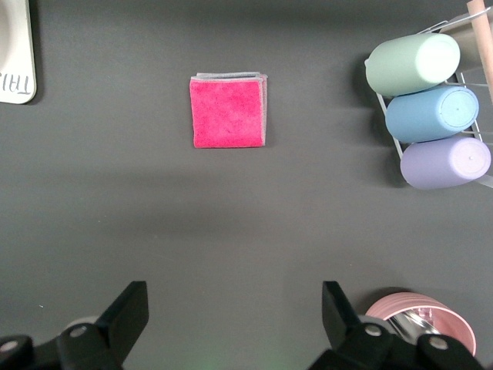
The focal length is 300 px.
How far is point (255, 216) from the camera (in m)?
0.556
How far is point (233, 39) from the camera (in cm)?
47.7
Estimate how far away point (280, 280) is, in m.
0.591
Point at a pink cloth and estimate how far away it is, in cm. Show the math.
Pixel: (228, 100)
Edges: (192, 110), (266, 110)
Size in pixels = 266 - 192 = 74 px
Actual size ≈ 12.2 cm
Distance = focal length * actual size / size in pixels = 300 * 12.2 / 74 = 49.5 cm
